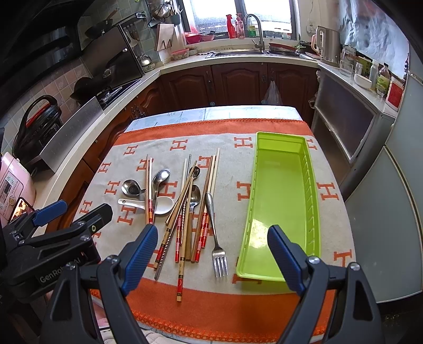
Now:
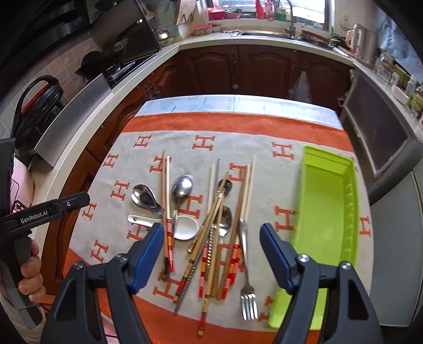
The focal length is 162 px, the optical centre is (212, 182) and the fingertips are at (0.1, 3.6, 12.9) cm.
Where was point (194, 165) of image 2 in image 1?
[171, 161]
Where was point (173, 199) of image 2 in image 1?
[154, 187]
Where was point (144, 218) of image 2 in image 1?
[130, 200]
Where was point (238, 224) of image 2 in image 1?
[205, 197]
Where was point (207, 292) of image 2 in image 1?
[182, 254]
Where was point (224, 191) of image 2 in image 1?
[193, 175]
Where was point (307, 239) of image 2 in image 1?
[268, 204]
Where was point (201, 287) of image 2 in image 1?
[177, 252]
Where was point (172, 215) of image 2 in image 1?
[153, 197]
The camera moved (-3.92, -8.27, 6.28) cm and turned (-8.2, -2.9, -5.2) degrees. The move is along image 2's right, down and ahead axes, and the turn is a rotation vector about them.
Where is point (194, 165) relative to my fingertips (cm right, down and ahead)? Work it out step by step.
Same point in image 1: (171, 161)
Lens distortion: small
Without the rotation = (171, 161) rotated by (8.2, 2.9, 5.2) degrees = (182, 134)
Disparity in y = 134 - 165 = -31 px
Pixels from centre = 134 - 182 = -48 px
Depth = (focal length * move down - pixels from centre * move ahead) / disparity = (162 * (-8.27) - (-48) * 6.28) / (-31) = (-1339.74 - (-301.44)) / (-31) = -1038.3 / (-31) = 33.5 cm
Right of the camera = (x - centre x) * depth / focal length = (194 - 212) * 33.5 / 162 = -3.7 cm
Down from the camera = (y - centre y) * depth / focal length = (165 - 182) * 33.5 / 162 = -3.5 cm
Offset = (right, down, depth) - fingertips = (-3.7, -3.5, 33.5) - (0.1, 3.6, 12.9) = (-3.8, -7.1, 20.6) cm
Between the fingers? no
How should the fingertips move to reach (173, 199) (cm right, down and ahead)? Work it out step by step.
Same point in image 1: (154, 187)
Lens distortion: small
Without the rotation = (154, 187) rotated by (8.2, 2.9, 5.2) degrees = (164, 159)
Disparity in y = 159 - 199 = -40 px
Pixels from centre = 159 - 182 = -23 px
Depth = (focal length * move down - pixels from centre * move ahead) / disparity = (162 * (-8.27) - (-23) * 6.28) / (-40) = (-1339.74 - (-144.44)) / (-40) = -1195.3 / (-40) = 29.9 cm
Right of the camera: about -7.2 cm
Down from the camera: about 3.3 cm
Offset = (right, down, depth) - fingertips = (-7.2, 3.3, 29.9) - (0.1, 3.6, 12.9) = (-7.3, -0.3, 17.0) cm
Between the fingers? no
